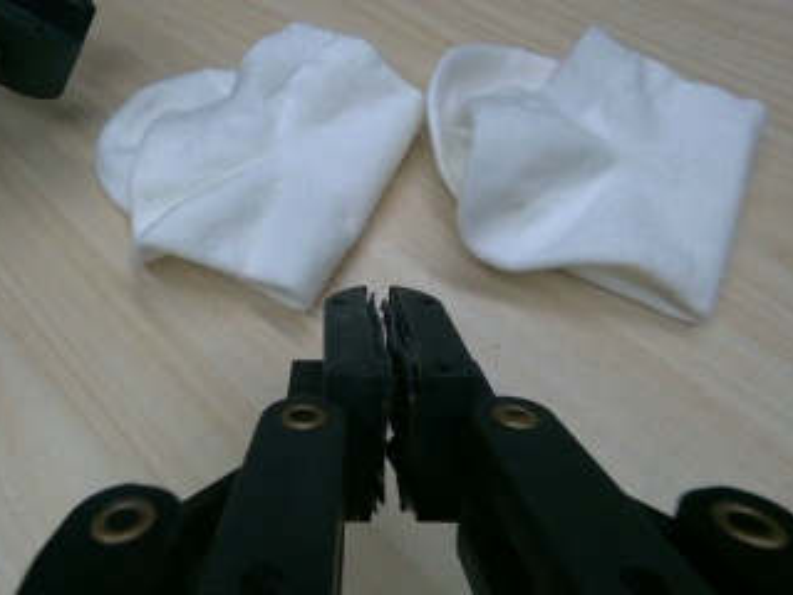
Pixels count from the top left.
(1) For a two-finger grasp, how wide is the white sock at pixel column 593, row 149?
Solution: 90 millimetres
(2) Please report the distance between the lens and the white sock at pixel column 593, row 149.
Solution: 153 millimetres
